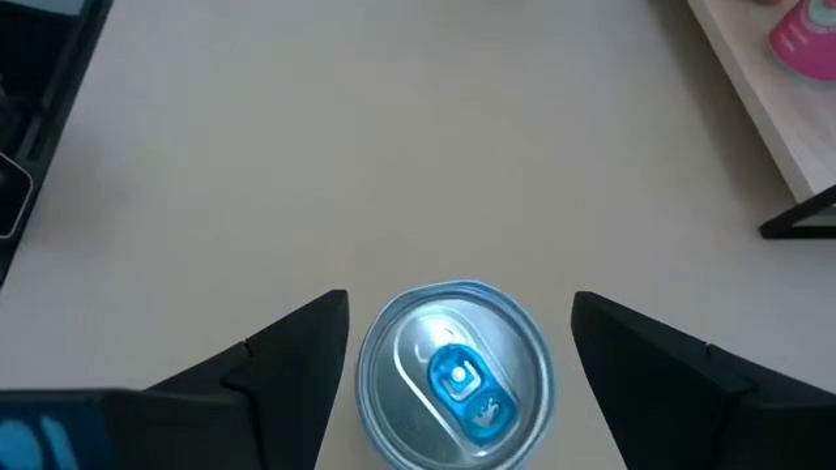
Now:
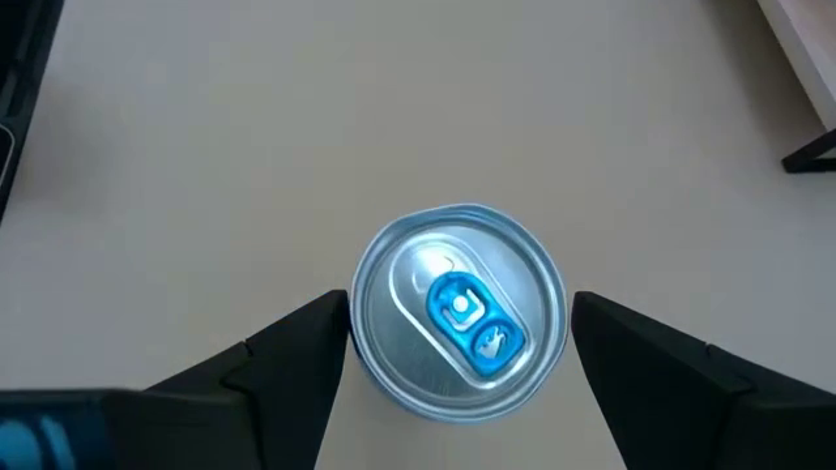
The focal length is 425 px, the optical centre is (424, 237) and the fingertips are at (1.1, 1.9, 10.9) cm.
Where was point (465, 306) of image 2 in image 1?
[462, 376]
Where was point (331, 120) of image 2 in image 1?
[336, 174]
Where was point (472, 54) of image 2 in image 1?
[471, 114]
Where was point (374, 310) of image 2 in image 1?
[378, 375]
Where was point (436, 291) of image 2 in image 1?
[437, 361]
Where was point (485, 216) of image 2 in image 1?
[488, 290]
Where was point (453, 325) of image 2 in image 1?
[451, 394]
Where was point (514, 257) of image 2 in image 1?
[513, 330]
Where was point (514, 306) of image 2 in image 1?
[507, 379]
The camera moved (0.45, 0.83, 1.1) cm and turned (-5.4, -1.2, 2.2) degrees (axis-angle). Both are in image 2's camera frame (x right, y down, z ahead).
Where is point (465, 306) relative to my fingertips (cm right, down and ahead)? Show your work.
Same point in image 1: (462, 376)
Lens distortion: small
Without the rotation = (462, 376) rotated by (5.4, 1.2, -2.2) degrees = (474, 331)
Disparity in y = 331 - 306 = 25 px
Pixels from centre = 331 - 237 = 94 px
Depth = (focal length * move down - pixels from centre * move ahead) / disparity = (425 * 0.83 - 94 * 1.1) / 25 = (352.75 - 103.4) / 25 = 249.35 / 25 = 10.0 cm
Right of the camera = (x - centre x) * depth / focal length = (465 - 424) * 10.0 / 425 = 1.0 cm
Down from the camera = (y - centre y) * depth / focal length = (306 - 237) * 10.0 / 425 = 1.6 cm
From the fingertips = (right, down, depth) - fingertips = (1.0, 1.6, 10.0) - (1.1, 1.9, 10.9) = (-0.1, -0.3, -0.9) cm
Would the fingertips close on that exact spot? yes
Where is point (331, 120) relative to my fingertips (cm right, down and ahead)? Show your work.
Same point in image 1: (336, 174)
Lens distortion: small
Without the rotation = (336, 174) rotated by (5.4, 1.2, -2.2) degrees = (341, 136)
Disparity in y = 136 - 120 = 16 px
Pixels from centre = 136 - 237 = -101 px
Depth = (focal length * move down - pixels from centre * move ahead) / disparity = (425 * 0.83 - (-101) * 1.1) / 16 = (352.75 - (-111.1)) / 16 = 463.85 / 16 = 29.0 cm
Right of the camera = (x - centre x) * depth / focal length = (331 - 424) * 29.0 / 425 = -6.3 cm
Down from the camera = (y - centre y) * depth / focal length = (120 - 237) * 29.0 / 425 = -8.0 cm
From the fingertips = (right, down, depth) - fingertips = (-6.3, -8.0, 29.0) - (1.1, 1.9, 10.9) = (-7.4, -9.9, 18.1) cm
Would the fingertips close on that exact spot? no
